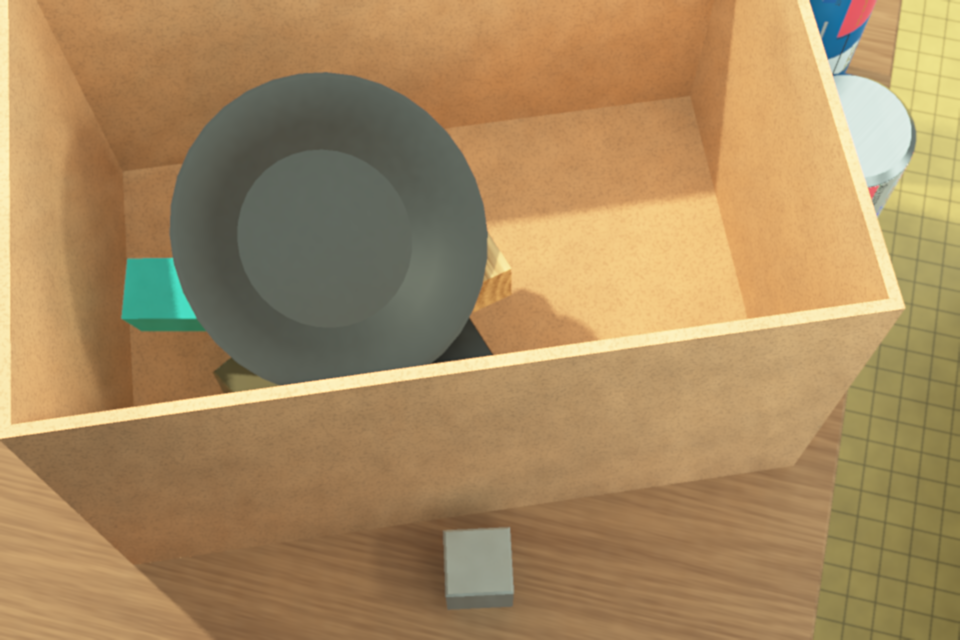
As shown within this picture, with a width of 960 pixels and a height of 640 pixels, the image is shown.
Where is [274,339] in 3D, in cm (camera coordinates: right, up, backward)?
(-10.0, -0.9, -63.0)

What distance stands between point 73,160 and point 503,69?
259mm

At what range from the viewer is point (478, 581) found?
2.258 feet

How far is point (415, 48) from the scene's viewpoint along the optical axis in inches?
29.83

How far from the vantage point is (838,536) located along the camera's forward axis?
57.67 inches

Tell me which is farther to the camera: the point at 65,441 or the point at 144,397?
the point at 144,397

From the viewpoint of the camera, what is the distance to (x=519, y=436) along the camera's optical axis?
2.056 ft

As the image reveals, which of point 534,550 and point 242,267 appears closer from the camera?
point 242,267

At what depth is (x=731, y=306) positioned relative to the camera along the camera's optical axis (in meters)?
0.788

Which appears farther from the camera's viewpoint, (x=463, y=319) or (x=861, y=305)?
(x=463, y=319)

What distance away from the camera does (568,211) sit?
0.816 metres

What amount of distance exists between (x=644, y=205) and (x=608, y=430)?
22.2 centimetres

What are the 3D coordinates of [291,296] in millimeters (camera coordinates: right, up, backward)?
(-93, 12, -643)

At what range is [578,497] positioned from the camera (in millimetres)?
743

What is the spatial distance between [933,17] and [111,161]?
130.6cm

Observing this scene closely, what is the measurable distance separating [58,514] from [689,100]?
467 mm

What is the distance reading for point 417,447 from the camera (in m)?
0.619
